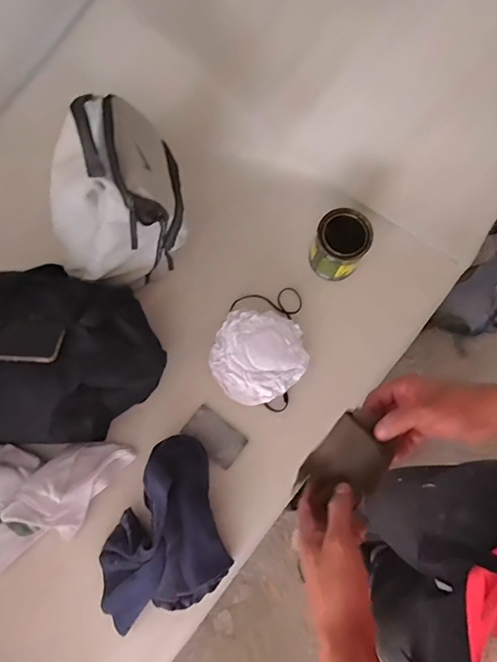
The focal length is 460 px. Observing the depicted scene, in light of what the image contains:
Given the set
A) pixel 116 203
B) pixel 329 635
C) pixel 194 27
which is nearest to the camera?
pixel 329 635

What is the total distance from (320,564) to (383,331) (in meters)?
0.601

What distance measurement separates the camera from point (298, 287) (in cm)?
97.5

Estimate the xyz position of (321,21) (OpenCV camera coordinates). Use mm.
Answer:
(133, -564, 830)

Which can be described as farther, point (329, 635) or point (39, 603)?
point (39, 603)

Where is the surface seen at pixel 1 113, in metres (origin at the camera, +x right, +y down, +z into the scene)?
(-0.544, -0.479, 1.002)

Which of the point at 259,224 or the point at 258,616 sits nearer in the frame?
the point at 259,224

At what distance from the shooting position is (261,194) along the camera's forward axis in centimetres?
98.5

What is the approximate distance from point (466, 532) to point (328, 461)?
0.627 ft

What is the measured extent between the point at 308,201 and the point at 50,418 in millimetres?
667

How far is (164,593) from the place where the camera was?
73.4 centimetres

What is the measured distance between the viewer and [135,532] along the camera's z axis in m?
0.789

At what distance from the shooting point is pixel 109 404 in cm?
80.0

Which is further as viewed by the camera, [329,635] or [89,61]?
[89,61]

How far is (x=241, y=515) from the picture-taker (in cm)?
85.4

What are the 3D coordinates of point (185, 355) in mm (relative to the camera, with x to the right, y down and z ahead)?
(-130, 49, 934)

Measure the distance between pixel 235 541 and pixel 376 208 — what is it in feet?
2.365

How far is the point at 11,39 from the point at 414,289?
39.72 inches

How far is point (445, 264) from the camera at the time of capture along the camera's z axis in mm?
968

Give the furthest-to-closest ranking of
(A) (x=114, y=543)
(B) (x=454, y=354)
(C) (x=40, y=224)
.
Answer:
1. (B) (x=454, y=354)
2. (C) (x=40, y=224)
3. (A) (x=114, y=543)

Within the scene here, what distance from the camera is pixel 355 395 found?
3.035ft

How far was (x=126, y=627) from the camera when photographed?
758mm

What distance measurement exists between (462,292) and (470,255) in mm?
442
